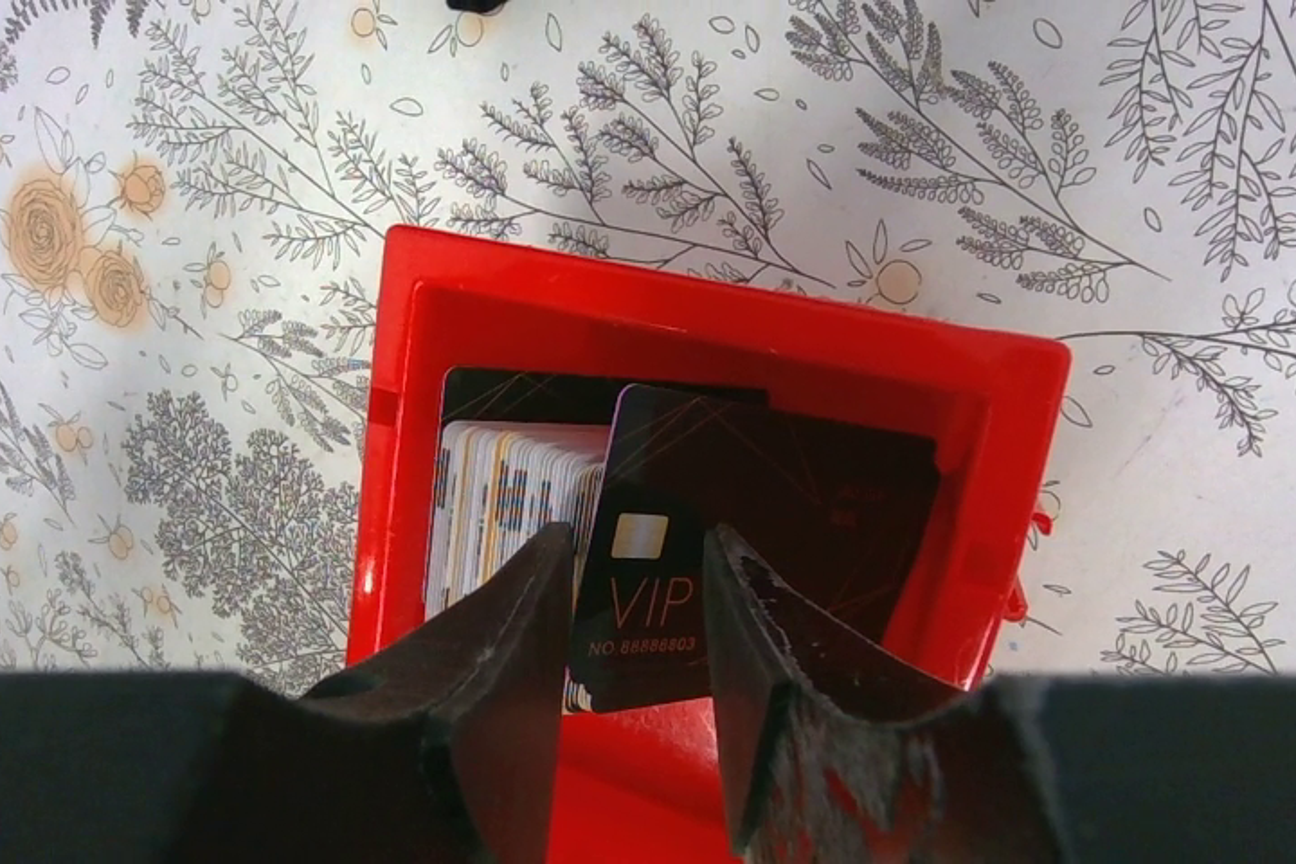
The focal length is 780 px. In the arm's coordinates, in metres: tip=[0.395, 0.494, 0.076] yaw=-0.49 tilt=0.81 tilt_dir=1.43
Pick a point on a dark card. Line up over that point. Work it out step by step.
Dark card: at (818, 485)
Where the gripper would land: (638, 536)
Offset right in the picture ≈ 0.031 m
Offset up in the picture ≈ 0.008 m
Picture right, in the arm's axes = (cos(yaw), sin(yaw)) = (cos(-0.49), sin(-0.49)) = (0.882, -0.471)
Picture up, in the arm's axes = (-sin(yaw), cos(yaw)) = (0.471, 0.882)
Move = offset right × picture right + offset up × picture up = 0.031 × (0.882, -0.471) + 0.008 × (0.471, 0.882) = (0.031, -0.008) m
Goal = tip + move = (0.395, 0.494) + (0.031, -0.008) = (0.426, 0.486) m
Length of the move = √(0.031² + (-0.008)²) = 0.032 m
Lined up before moving (within 0.02 m)? 0.032 ≥ 0.02, so no
